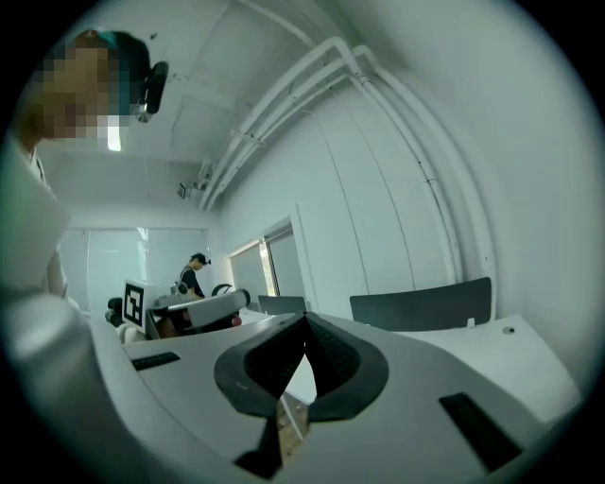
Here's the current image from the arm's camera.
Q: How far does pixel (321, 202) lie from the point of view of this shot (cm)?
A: Depth: 116.7 cm.
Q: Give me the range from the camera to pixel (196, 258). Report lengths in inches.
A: Maybe 69.2 in.
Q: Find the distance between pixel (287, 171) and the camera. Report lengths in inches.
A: 56.4 in, roughly.
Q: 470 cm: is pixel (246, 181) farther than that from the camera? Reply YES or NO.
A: NO
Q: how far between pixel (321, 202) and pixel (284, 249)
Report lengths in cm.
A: Approximately 82.8 cm.
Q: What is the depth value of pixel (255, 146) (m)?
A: Its depth is about 1.519 m.
